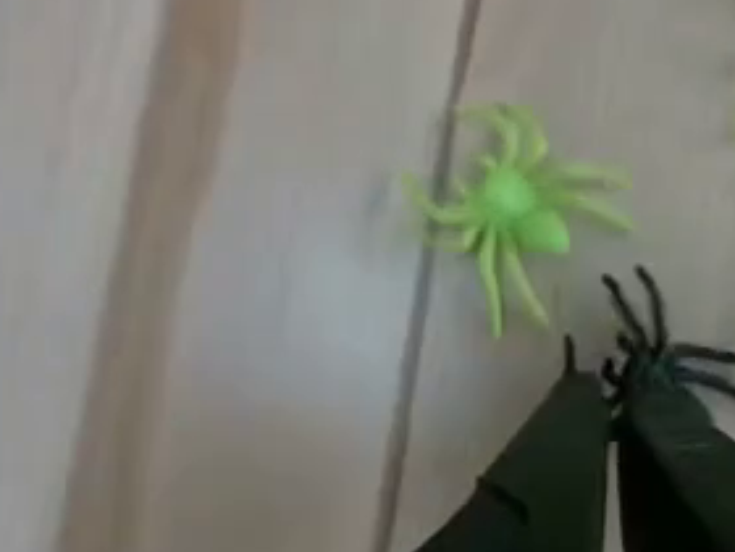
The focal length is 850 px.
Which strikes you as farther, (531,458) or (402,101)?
(402,101)

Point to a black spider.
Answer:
(670, 366)

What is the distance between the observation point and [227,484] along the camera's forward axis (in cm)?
12.6

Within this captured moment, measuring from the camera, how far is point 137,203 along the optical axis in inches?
5.16

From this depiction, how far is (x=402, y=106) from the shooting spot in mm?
125

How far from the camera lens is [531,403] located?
11.9 cm

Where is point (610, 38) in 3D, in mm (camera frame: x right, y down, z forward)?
(36, -35, 120)

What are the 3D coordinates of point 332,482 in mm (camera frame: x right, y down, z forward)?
(-4, 29, 123)

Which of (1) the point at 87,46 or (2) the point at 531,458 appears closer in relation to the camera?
(2) the point at 531,458

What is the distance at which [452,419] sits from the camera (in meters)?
0.121

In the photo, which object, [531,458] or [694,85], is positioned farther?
[694,85]

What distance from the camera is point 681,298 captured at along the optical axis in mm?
116

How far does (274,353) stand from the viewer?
0.126 m

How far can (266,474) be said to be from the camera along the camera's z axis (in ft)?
0.409

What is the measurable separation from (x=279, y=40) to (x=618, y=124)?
0.167 feet

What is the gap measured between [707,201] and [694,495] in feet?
0.194

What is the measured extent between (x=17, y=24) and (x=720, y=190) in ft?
0.345
